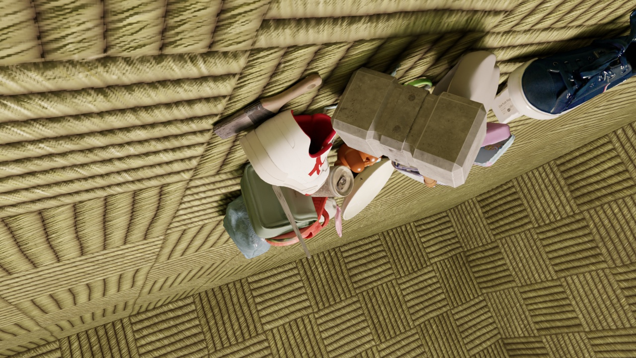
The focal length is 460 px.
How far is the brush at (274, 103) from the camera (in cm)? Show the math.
Edges: (217, 135), (320, 77)
Real size across the line of sight ~ 14.2 cm
Size in the image = sqrt((320 - 217)**2 + (135 - 77)**2) = 118 px
Depth = focal length * real size / size in the image = 460 * 14.2 / 118 = 55.4 cm
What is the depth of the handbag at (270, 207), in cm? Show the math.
Edges: (249, 163), (272, 237)
Real size across the line of sight ~ 12.7 cm
Size in the image = sqrt((272 - 249)**2 + (237 - 163)**2) = 77 px
Depth = focal length * real size / size in the image = 460 * 12.7 / 77 = 75.9 cm
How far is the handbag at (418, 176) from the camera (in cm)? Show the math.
Edges: (394, 161), (442, 185)
Real size across the line of sight ~ 12.3 cm
Size in the image = sqrt((442 - 394)**2 + (185 - 161)**2) = 54 px
Depth = focal length * real size / size in the image = 460 * 12.3 / 54 = 104.8 cm
